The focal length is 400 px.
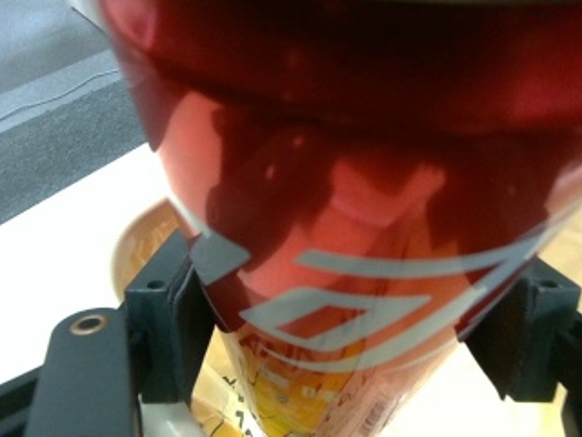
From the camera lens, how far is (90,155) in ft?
3.92

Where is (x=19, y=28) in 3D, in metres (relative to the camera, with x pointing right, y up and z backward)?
(-1.090, 0.762, -1.602)

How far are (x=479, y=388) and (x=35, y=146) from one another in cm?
137.4

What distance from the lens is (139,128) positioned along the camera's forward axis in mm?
1267

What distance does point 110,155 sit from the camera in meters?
1.20

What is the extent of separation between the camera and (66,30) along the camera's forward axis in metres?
1.60

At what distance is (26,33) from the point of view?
158.6 cm

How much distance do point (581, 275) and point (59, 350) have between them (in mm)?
181

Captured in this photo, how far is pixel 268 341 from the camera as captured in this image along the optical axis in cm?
6.8

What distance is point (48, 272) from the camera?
0.27 metres

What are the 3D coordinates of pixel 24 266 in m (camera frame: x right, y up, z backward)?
(-0.178, -0.032, -0.267)

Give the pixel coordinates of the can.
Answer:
(371,182)

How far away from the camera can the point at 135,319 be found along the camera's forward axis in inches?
2.86

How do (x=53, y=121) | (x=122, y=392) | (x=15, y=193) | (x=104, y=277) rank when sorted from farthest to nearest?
(x=53, y=121) > (x=15, y=193) > (x=104, y=277) > (x=122, y=392)

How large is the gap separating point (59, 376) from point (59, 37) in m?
1.90

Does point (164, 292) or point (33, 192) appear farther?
point (33, 192)

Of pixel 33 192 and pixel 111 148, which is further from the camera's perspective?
pixel 111 148
